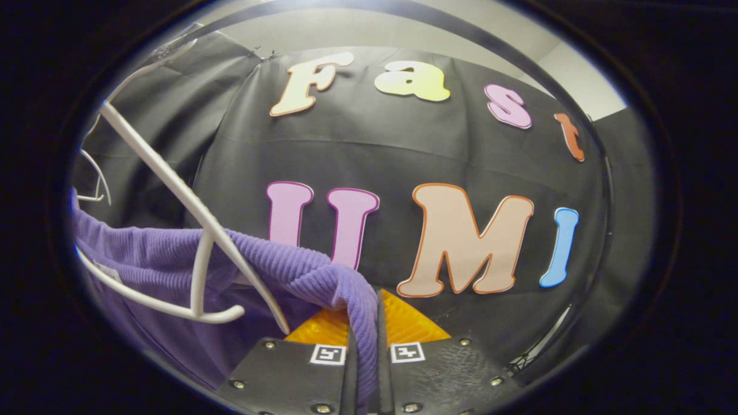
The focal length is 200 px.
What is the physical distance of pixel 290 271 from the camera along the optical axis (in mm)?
105

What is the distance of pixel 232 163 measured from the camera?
52.5 cm

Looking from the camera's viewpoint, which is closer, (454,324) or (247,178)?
(454,324)

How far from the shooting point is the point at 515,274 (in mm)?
411

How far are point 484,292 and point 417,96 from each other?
68.1 cm

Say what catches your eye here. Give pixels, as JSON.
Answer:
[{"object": "white hanger", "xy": [200, 255]}]

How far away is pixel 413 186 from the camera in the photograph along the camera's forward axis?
1.502 feet

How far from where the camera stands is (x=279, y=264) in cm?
10.5

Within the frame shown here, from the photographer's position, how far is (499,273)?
0.419 m

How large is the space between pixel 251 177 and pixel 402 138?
0.468 metres

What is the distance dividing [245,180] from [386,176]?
1.435 feet

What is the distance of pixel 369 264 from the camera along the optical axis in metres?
0.461

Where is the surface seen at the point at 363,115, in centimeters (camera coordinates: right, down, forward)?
(-1.5, -30.2, 50.2)

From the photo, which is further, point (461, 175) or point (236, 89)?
point (236, 89)

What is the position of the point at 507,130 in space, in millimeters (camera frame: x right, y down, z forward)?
(446, -281, 461)

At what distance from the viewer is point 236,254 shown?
0.101 m

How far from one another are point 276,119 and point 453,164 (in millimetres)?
575
